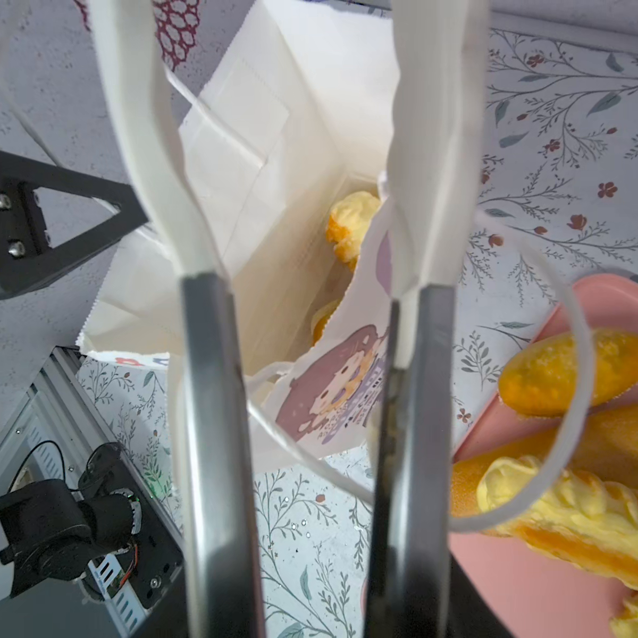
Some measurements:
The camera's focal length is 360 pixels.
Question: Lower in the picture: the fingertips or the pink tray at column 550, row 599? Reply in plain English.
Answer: In the picture, the pink tray at column 550, row 599 appears lower than the fingertips.

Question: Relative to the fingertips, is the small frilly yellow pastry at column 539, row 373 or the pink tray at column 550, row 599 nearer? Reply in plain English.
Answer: Considering the small frilly yellow pastry at column 539, row 373 and the pink tray, the one nearest the gripper tips turns out to be the small frilly yellow pastry.

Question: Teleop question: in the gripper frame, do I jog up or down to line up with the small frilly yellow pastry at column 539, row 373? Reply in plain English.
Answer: To aim directly at the small frilly yellow pastry at column 539, row 373, the end effector must shift, in its own frame, down.

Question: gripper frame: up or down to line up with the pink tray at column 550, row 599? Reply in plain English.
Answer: For pointing at the pink tray at column 550, row 599, the required vertical shift in the end effector's frame is down.

